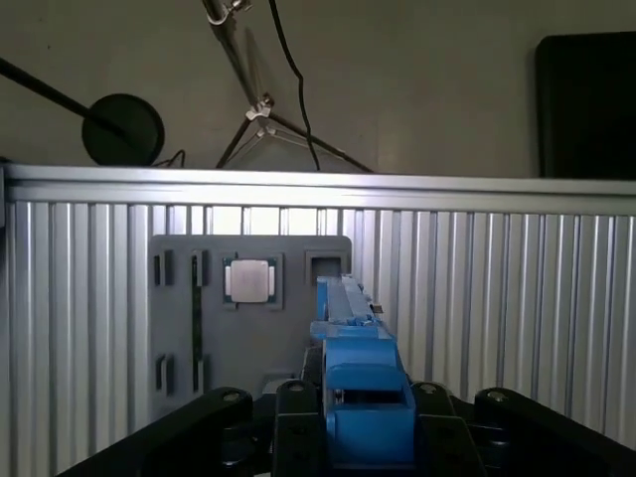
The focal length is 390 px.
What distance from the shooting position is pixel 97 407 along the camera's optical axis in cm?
41.0

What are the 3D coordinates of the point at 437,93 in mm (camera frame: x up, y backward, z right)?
(473, -1248, 380)

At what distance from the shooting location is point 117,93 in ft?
3.995

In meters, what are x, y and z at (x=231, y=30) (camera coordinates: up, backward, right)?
(0.280, -0.513, -0.118)

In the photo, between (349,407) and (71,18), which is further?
(71,18)

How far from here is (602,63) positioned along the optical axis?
118.6 cm

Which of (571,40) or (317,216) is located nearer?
(317,216)

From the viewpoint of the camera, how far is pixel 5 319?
15.85 inches

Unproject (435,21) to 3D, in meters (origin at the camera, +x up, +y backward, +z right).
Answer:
(0.705, -1.241, 0.373)

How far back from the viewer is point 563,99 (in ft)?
3.878

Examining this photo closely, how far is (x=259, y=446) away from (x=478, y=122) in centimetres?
134.6

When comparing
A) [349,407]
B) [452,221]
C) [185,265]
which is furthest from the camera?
[452,221]

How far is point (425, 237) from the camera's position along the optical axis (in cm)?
41.8

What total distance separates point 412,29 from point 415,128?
31.8 cm

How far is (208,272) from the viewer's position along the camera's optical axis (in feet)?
1.306

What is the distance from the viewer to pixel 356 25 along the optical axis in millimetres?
1230

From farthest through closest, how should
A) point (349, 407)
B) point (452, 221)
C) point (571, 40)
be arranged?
point (571, 40), point (452, 221), point (349, 407)

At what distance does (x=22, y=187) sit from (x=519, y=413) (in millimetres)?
479

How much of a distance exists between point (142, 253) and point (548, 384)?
46.4cm

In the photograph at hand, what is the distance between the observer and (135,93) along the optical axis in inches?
48.22

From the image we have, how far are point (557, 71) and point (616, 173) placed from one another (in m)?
0.364

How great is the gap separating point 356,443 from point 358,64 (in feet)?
4.269

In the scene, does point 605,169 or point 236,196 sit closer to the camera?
point 236,196
